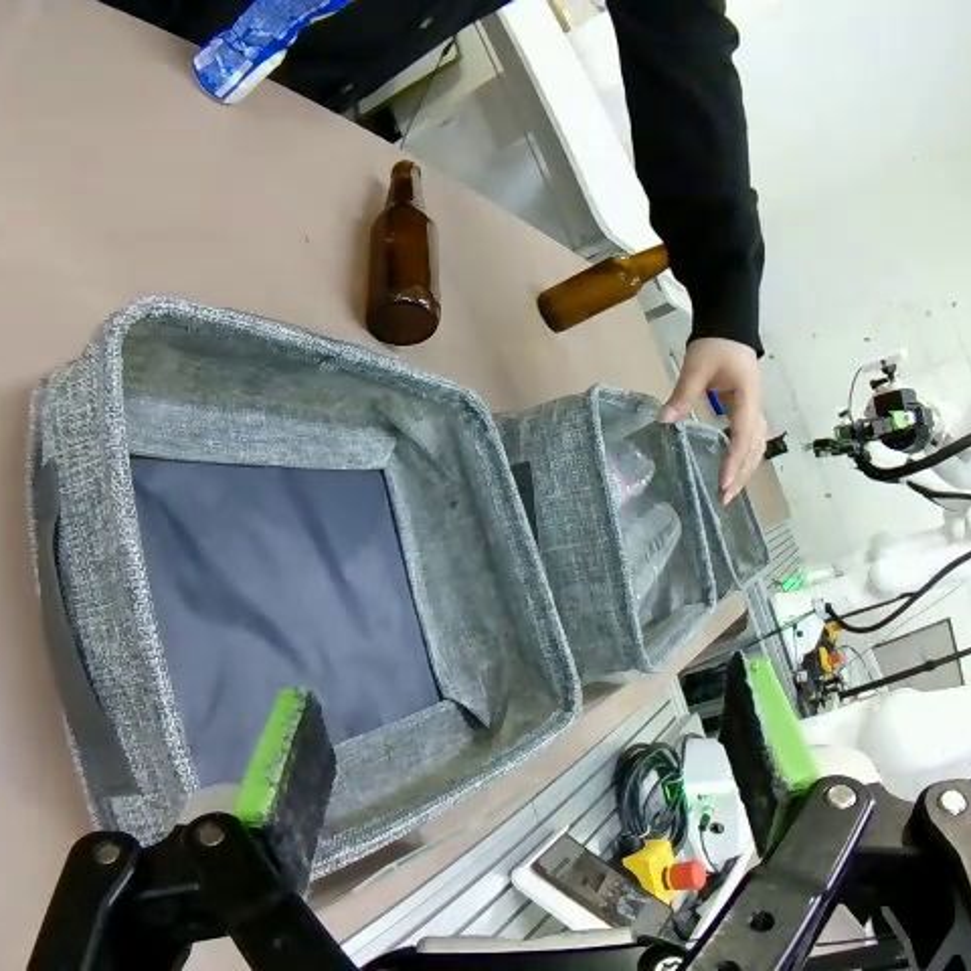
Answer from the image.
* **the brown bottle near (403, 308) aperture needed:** 4.9 centimeters
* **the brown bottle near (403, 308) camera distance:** 50.9 centimeters
